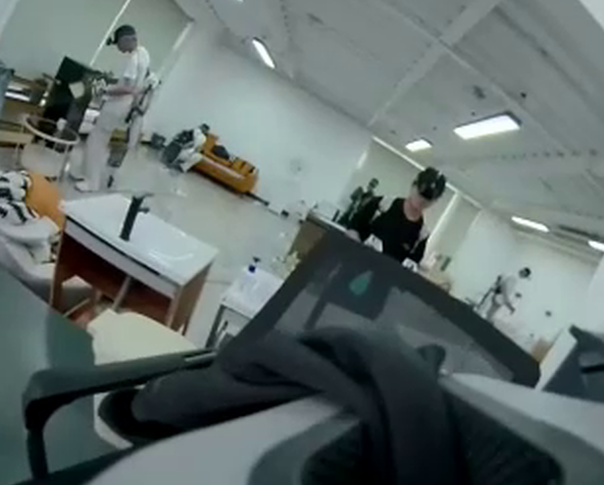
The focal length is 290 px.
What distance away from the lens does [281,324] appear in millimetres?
560

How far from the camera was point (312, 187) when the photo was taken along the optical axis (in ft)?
16.22

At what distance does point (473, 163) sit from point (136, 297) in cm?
437.4

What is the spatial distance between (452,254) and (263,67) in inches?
172.53

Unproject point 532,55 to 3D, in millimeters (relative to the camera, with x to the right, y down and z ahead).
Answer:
(1595, -1437, 1514)

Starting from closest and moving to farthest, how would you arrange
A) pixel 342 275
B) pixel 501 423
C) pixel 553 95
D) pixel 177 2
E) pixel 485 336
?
pixel 501 423
pixel 485 336
pixel 342 275
pixel 553 95
pixel 177 2

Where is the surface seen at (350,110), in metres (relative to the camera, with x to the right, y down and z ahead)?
(0.705, -2.194, 4.689)

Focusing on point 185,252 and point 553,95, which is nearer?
point 185,252

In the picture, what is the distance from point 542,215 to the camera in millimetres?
3490

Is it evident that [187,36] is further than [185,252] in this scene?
Yes

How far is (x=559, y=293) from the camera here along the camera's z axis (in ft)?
11.11

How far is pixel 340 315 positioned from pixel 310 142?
15.436 ft

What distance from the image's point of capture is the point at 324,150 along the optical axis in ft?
16.05

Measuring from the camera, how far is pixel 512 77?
191.3cm

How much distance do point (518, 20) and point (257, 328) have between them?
2310 mm

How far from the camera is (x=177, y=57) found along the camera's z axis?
482.5cm

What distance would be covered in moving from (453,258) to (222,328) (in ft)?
13.15

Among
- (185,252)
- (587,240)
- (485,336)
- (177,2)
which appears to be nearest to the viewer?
(485,336)

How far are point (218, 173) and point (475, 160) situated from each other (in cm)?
425.9

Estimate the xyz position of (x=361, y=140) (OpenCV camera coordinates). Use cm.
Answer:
(94.8, -174.4, 484.0)

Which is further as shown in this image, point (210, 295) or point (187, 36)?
point (187, 36)

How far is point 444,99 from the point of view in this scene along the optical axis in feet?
10.39

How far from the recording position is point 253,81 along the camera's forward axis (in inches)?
188.95
